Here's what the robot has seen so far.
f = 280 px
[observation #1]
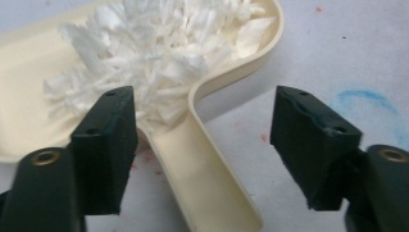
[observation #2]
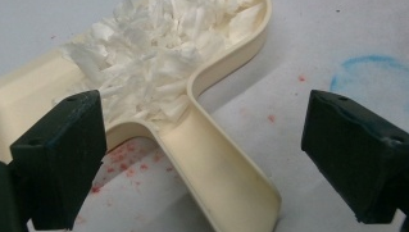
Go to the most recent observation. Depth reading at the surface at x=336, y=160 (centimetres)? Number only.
8.8
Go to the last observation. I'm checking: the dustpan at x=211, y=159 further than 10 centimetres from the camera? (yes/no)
yes
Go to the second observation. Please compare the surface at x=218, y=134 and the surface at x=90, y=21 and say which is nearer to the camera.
surface at x=218, y=134
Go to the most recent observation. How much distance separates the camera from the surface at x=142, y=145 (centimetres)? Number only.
14.0
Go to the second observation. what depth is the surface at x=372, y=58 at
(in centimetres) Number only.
15.0
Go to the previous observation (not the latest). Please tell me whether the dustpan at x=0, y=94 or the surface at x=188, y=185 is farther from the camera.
dustpan at x=0, y=94
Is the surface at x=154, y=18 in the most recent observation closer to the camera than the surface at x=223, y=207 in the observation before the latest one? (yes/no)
no
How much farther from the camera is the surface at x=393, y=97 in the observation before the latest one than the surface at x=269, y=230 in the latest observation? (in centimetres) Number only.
4.4
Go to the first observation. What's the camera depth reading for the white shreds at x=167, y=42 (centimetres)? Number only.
14.4
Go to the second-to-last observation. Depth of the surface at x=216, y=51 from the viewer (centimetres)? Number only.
14.6
